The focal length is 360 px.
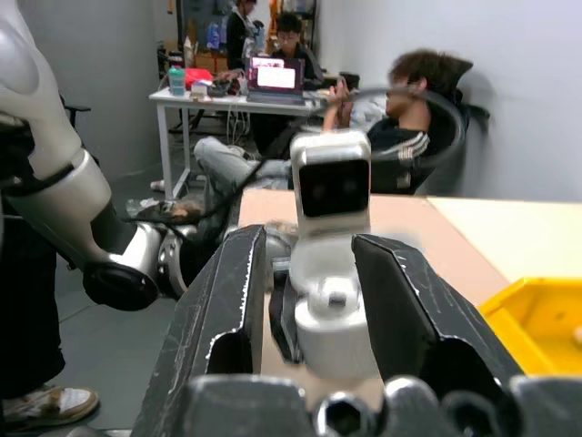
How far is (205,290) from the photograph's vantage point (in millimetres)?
66

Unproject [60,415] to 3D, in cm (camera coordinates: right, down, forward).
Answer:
(-62.0, 54.1, 96.6)

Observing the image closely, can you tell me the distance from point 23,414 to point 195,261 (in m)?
0.990

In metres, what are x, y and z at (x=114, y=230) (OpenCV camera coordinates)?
(-0.151, 0.012, 0.312)

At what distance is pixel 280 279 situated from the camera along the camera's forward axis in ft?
0.698

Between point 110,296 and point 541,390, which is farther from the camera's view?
point 110,296

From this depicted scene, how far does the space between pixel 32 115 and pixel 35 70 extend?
0.029m

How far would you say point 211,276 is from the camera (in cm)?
6.9

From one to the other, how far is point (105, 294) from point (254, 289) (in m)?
0.306

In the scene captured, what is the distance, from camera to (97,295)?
0.324 meters

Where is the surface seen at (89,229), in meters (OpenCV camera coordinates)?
(-0.162, 0.010, 0.291)

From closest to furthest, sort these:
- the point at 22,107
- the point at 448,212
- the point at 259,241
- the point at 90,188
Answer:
the point at 259,241
the point at 22,107
the point at 90,188
the point at 448,212

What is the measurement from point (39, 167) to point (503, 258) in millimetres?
622

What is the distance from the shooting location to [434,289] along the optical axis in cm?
6.8

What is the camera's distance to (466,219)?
0.701 metres

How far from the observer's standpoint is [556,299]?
0.364 meters

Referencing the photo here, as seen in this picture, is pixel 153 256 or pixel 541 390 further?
pixel 153 256

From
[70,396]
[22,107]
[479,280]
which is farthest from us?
[70,396]

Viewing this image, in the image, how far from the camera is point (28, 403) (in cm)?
96.2

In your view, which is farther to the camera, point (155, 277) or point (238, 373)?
point (155, 277)

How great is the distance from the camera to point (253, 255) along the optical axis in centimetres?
7.5

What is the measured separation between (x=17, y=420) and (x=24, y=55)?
1112mm

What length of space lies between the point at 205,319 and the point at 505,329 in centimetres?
37.5
